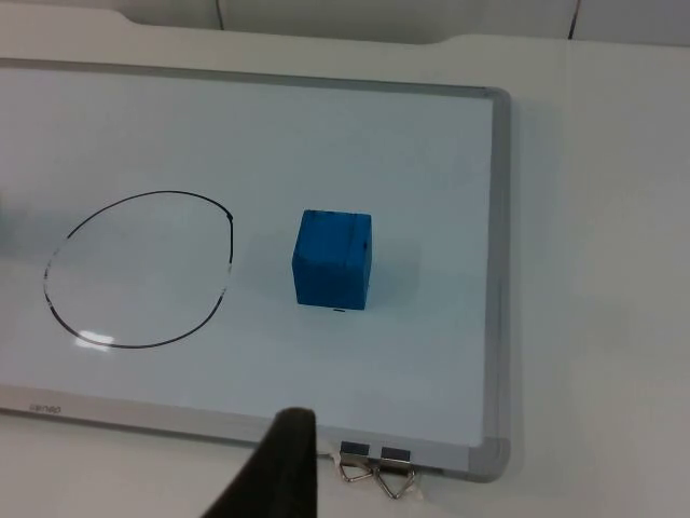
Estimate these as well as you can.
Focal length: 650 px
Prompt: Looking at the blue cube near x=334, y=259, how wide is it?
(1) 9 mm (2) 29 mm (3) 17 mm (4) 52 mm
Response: 4

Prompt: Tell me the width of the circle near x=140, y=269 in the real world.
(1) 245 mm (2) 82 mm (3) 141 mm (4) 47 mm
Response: 3

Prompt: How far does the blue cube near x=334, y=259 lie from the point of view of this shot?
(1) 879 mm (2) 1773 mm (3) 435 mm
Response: 3

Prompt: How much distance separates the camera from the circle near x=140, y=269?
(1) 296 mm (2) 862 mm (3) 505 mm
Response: 3

